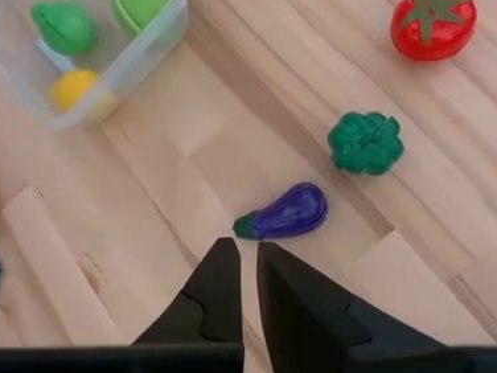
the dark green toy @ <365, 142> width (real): 0.047 m
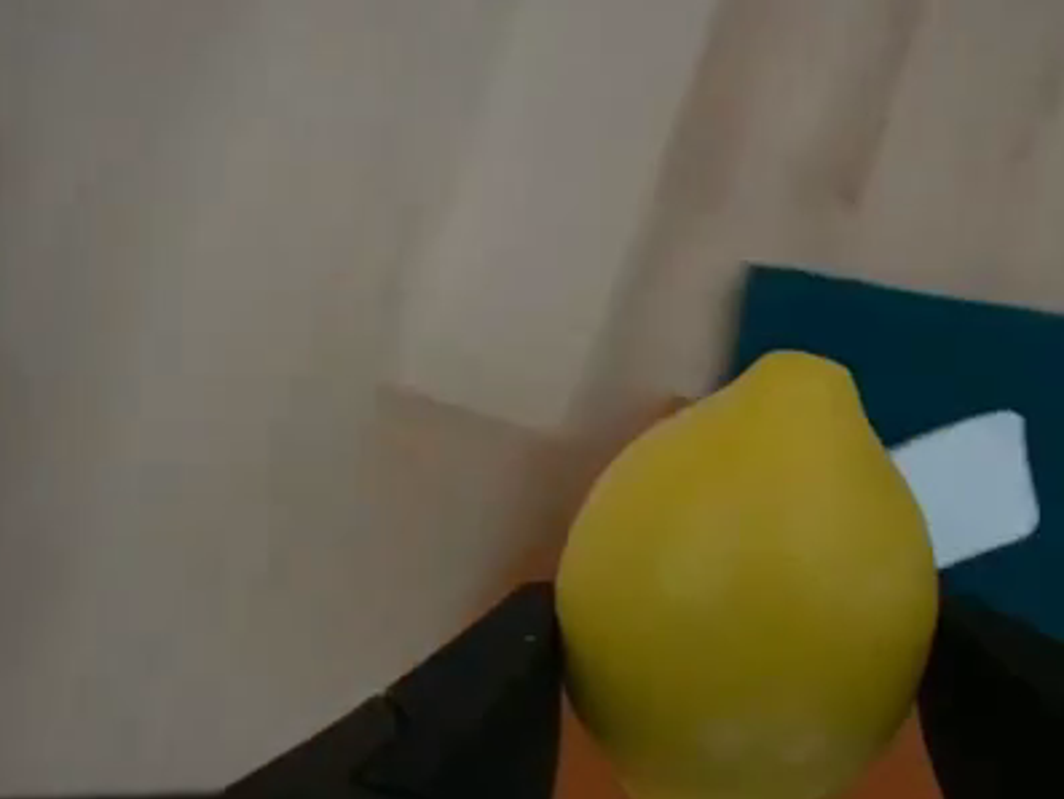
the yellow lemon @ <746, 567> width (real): 0.042 m
